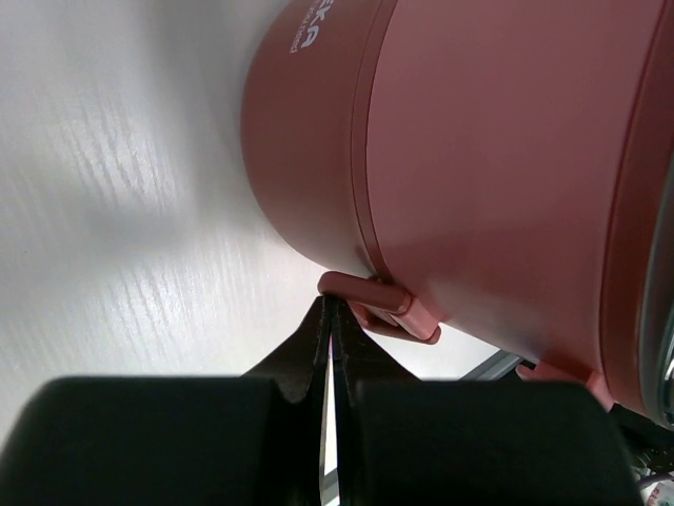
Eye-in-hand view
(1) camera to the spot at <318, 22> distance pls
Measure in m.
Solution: 0.142
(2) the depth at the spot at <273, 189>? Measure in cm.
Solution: 17.6
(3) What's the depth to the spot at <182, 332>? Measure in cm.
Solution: 19.5
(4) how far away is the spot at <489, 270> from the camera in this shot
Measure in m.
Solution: 0.101
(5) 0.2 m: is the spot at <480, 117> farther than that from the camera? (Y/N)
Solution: N
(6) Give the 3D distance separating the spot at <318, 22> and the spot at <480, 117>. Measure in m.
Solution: 0.082
